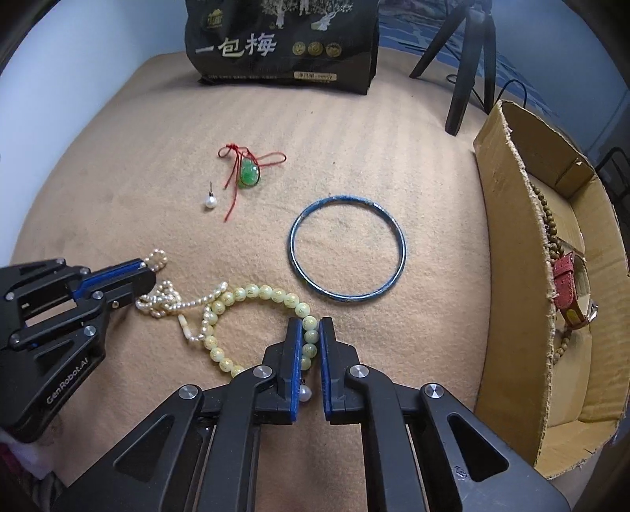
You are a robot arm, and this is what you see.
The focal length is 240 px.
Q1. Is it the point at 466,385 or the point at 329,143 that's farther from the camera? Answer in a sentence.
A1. Comparing the point at 466,385 with the point at 329,143, the object at greater depth is the point at 329,143.

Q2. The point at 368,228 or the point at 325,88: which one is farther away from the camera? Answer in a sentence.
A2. Of the point at 368,228 and the point at 325,88, the one with the larger depth is the point at 325,88.

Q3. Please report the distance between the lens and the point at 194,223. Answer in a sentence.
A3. The distance between the lens and the point at 194,223 is 0.154 m.

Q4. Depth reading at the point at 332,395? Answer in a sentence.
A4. From the viewpoint of this photo, the point at 332,395 is 0.072 m away.

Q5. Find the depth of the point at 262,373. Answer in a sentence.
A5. The depth at the point at 262,373 is 0.078 m.

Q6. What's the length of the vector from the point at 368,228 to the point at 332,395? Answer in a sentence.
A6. A straight line from the point at 368,228 to the point at 332,395 would be 0.104 m long.

